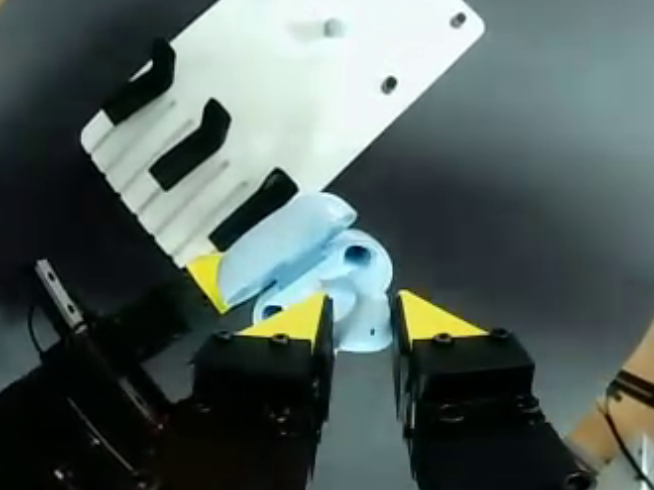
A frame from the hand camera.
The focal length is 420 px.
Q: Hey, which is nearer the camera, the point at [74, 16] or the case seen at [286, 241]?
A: case seen at [286, 241]
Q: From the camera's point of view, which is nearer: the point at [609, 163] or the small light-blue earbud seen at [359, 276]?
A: small light-blue earbud seen at [359, 276]
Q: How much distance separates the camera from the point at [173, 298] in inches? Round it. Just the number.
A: 6
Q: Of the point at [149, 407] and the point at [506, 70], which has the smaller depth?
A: point at [149, 407]
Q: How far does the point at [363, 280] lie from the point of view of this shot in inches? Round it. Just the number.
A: 5
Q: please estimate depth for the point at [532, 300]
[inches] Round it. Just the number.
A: 12
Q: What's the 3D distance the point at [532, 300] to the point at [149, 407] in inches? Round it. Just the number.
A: 11
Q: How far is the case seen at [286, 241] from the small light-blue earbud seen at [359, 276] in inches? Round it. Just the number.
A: 1
